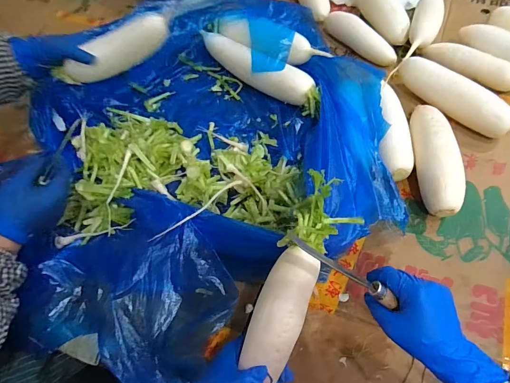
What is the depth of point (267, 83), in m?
0.660
